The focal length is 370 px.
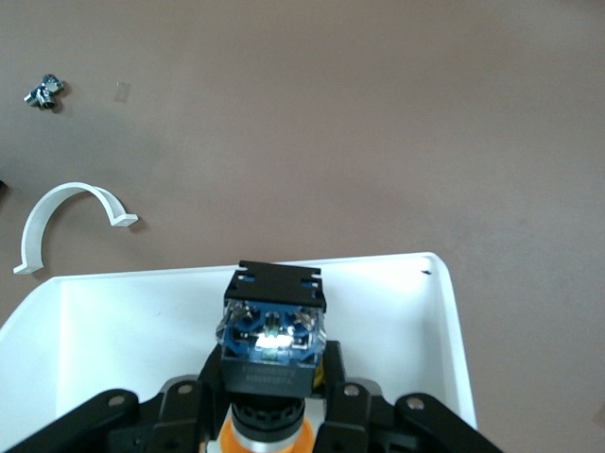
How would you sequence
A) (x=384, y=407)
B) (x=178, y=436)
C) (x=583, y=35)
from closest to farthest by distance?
(x=178, y=436) < (x=384, y=407) < (x=583, y=35)

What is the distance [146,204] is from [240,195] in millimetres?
144

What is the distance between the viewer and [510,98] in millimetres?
394

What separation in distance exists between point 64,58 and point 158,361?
563 mm

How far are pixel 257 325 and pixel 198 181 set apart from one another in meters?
0.383

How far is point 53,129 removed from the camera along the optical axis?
56.4 centimetres

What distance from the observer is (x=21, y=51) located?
1.970 feet

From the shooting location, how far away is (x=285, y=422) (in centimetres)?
13.9

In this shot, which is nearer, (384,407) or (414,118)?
(384,407)

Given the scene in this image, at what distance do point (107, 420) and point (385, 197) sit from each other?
1.179 feet

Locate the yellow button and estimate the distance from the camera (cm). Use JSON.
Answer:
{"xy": [319, 371], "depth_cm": 13.7}

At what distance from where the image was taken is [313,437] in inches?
6.18

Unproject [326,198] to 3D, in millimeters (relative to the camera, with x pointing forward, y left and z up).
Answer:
(435, -26, 35)

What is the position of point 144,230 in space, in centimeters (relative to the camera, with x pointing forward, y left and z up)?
(50.0, 22.0, -0.4)

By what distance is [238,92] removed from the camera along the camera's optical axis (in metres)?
0.484

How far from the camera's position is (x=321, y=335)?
5.37 inches

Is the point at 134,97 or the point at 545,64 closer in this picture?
the point at 545,64

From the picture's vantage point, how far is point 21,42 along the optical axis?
0.603 m
